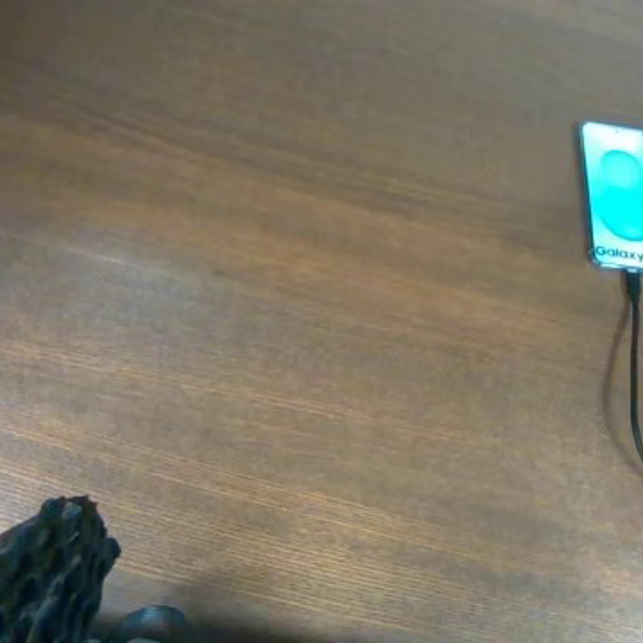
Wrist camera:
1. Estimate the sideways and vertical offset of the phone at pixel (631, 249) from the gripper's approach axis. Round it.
Right: 20 centimeters, then down: 8 centimeters
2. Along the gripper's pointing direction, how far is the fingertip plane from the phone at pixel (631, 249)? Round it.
38 centimeters
